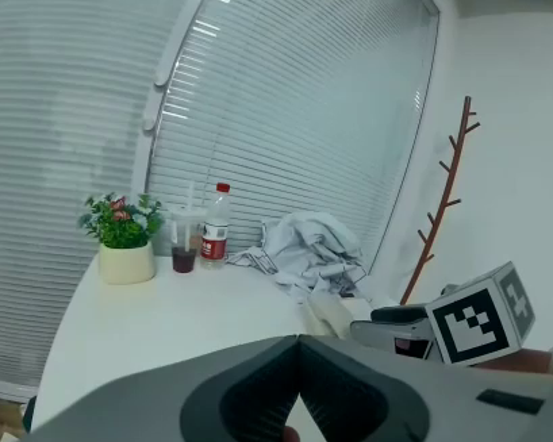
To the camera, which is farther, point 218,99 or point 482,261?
point 482,261

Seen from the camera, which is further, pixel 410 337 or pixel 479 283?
pixel 410 337

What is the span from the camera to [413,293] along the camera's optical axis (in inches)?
40.47

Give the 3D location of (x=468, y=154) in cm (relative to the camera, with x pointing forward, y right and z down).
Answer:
(81.4, 104.0, -38.8)

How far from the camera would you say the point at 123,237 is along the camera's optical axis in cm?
37.3

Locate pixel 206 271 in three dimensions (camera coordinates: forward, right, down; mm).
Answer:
(519, -186, 129)

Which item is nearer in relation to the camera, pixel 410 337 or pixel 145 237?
pixel 410 337

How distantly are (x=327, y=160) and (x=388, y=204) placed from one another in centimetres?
50.3

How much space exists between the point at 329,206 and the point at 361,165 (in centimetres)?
23.3

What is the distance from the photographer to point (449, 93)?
888 mm

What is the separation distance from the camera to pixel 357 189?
835 millimetres

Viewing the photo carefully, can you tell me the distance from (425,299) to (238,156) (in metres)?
1.24

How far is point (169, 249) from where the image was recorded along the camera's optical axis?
0.53 m

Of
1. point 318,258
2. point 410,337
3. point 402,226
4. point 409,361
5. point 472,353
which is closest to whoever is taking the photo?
point 409,361

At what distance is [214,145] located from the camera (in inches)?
21.11

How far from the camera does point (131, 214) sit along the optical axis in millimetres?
373

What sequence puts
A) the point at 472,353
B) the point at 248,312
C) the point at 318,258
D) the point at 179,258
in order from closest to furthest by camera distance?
the point at 472,353
the point at 248,312
the point at 179,258
the point at 318,258

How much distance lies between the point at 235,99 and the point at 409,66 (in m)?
0.91

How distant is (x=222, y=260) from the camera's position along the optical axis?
21.37 inches

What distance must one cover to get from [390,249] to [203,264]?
1029mm

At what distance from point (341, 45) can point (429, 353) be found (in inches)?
35.11

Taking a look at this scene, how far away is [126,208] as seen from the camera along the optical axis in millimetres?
364

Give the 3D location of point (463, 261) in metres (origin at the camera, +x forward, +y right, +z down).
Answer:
(0.816, 0.994, 0.210)
